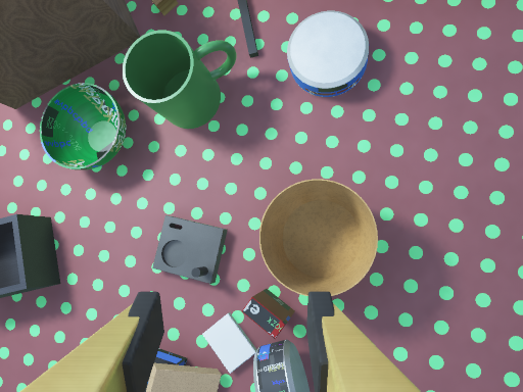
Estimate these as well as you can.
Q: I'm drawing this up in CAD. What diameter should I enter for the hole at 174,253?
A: Around 3 centimetres
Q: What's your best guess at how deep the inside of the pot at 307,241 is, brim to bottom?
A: Around 7 centimetres
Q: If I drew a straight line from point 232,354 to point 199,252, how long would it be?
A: Around 11 centimetres
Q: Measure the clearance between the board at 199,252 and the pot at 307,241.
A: Around 6 centimetres
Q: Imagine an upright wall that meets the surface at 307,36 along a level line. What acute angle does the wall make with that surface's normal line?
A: Around 0°
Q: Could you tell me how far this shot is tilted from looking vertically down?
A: Around 13°
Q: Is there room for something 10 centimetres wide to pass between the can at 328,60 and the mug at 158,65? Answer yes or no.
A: No
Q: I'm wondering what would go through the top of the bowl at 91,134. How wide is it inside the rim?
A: Around 9 centimetres
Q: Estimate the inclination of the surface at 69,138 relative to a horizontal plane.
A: Around 48°
